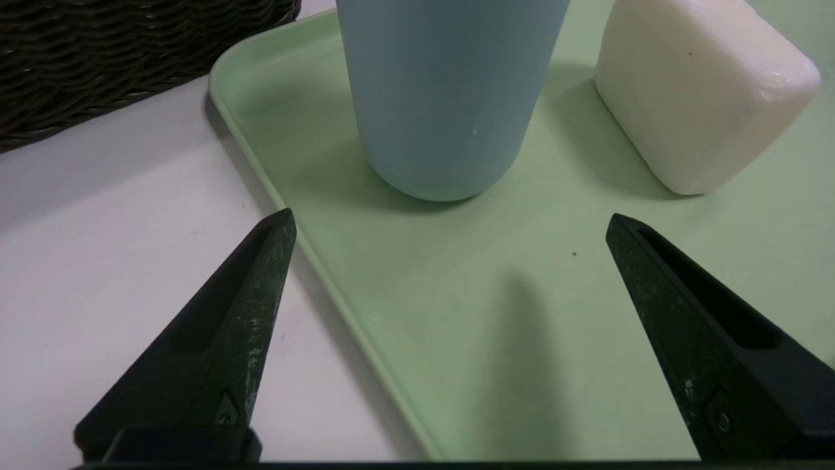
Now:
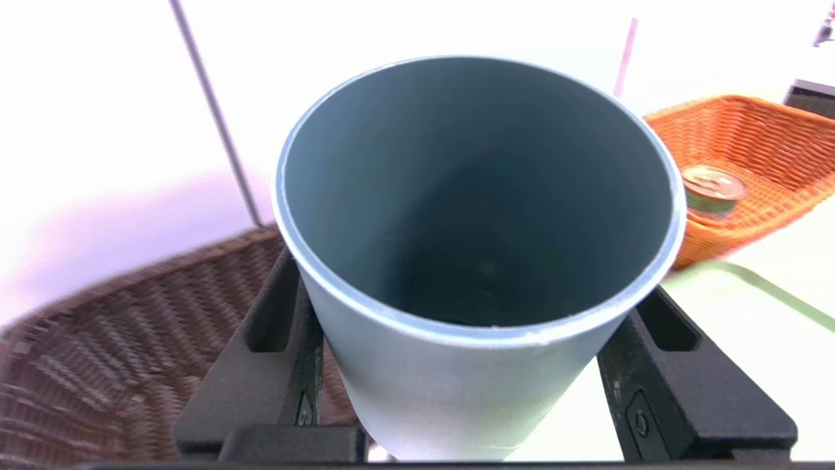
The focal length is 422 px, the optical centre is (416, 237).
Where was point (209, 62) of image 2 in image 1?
out of view
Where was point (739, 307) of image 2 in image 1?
out of view
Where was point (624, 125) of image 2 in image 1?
moved
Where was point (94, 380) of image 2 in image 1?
out of view
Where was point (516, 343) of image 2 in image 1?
moved
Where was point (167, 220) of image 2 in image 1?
out of view
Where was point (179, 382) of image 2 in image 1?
out of view
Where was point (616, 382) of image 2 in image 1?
on the gripper
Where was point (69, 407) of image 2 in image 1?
out of view
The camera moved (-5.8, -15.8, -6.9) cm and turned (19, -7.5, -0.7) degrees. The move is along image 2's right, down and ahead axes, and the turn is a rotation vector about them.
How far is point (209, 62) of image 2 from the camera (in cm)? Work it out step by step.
Match in image 1: out of view, so can't triangulate
Estimated depth ~ 26.6 cm
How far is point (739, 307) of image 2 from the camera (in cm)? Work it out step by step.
Match in image 1: out of view, so can't triangulate
Estimated depth ~ 37.9 cm
